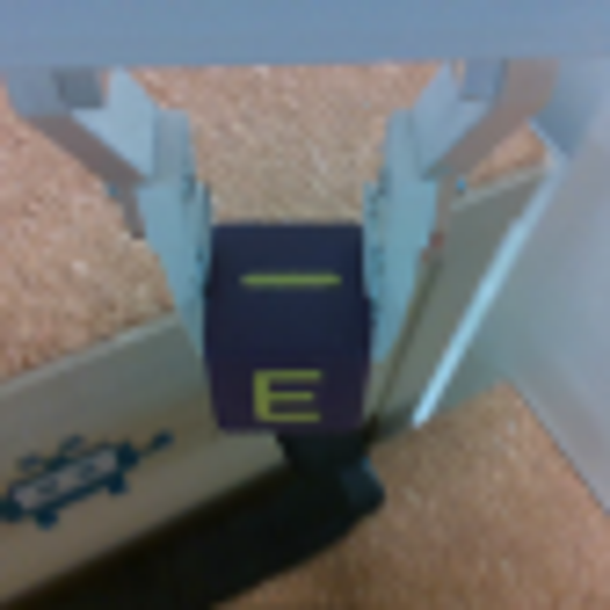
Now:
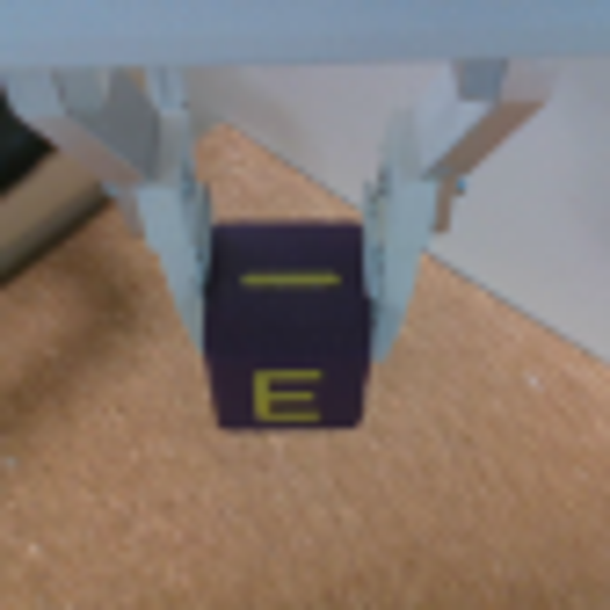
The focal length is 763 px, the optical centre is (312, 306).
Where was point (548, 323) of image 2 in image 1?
out of view
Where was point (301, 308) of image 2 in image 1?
moved
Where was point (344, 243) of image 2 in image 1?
moved
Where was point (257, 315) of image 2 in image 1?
moved
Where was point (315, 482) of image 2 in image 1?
out of view
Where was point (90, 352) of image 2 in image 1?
out of view
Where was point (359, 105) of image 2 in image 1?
out of view
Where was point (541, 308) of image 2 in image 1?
out of view
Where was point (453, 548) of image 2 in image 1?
out of view
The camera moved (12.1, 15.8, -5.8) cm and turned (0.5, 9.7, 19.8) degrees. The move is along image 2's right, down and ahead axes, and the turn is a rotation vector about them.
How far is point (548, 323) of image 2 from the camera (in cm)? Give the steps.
Same point in image 1: out of view, so can't triangulate
Depth ≈ 47.5 cm
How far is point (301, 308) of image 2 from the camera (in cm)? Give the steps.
Same point in image 1: it moved, so can't triangulate
Depth ≈ 16.9 cm
